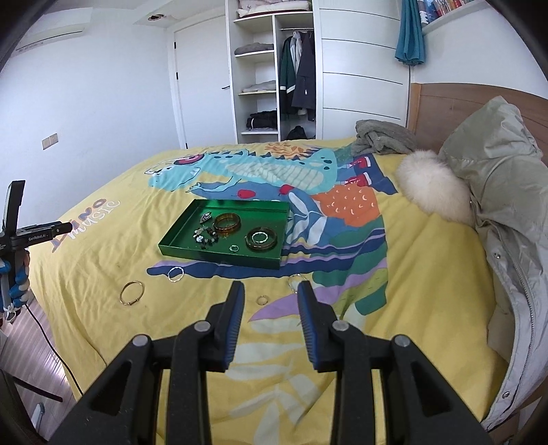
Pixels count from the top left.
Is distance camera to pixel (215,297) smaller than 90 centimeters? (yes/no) Yes
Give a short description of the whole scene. A bedroom is seen from above a bed with a colourful, mostly yellow patterned cover. A green tray holding round items sits on the bed, with a few loose ring-shaped pieces around it, and an open wardrobe with clothes stands behind. Black gripper fingers reach in from the bottom, and part of another black device shows at the left edge.
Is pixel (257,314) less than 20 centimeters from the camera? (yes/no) No
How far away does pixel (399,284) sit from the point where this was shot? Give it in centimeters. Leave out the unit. 26.7
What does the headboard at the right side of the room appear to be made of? Brown wood
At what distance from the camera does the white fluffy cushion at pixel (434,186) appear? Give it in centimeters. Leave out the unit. 35.5
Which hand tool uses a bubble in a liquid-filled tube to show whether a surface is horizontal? A spirit level
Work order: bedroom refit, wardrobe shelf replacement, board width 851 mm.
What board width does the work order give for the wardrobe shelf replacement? The work order gives a board width of 851 mm.
